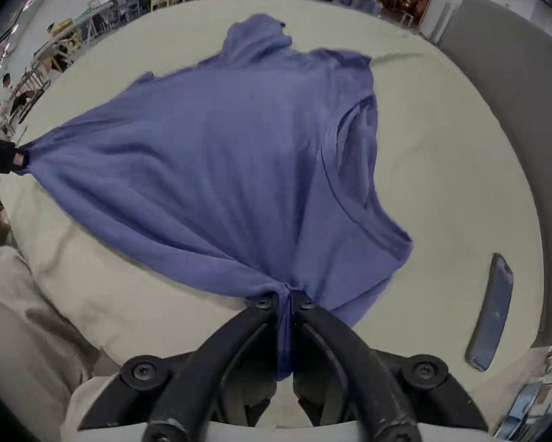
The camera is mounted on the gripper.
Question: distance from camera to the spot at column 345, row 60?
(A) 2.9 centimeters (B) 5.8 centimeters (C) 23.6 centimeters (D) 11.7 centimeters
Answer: C

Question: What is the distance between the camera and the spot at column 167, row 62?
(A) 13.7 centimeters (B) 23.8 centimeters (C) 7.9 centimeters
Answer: B

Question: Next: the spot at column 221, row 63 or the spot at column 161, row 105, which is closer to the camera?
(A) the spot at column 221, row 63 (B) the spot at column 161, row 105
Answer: B

